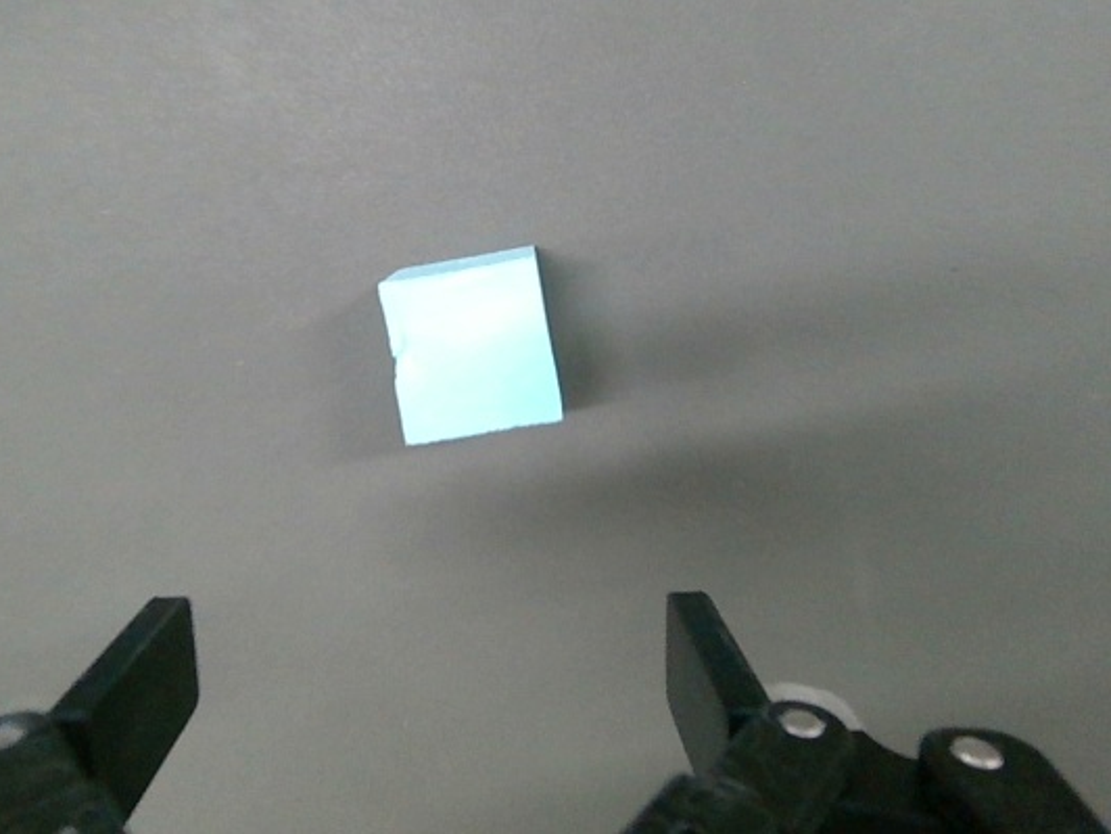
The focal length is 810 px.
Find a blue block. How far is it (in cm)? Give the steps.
Position in the image: (475, 373)
Opposite edges: (395, 360), (547, 333)
Size in pixels = sqrt((547 - 395)^2 + (360 - 333)^2) = 154 px
Actual size ≈ 5.5 cm
Depth = focal length * actual size / size in pixels = 810 * 5.5 / 154 = 28.9 cm
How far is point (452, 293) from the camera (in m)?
0.283
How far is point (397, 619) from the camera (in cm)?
37.1
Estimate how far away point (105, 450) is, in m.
0.363
